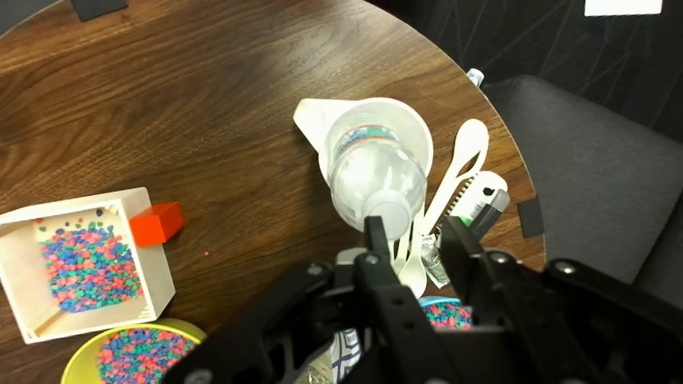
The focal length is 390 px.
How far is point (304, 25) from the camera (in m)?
0.42
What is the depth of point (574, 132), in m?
1.19
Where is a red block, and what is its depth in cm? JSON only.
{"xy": [157, 223], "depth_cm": 38.9}
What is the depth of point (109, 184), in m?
0.43
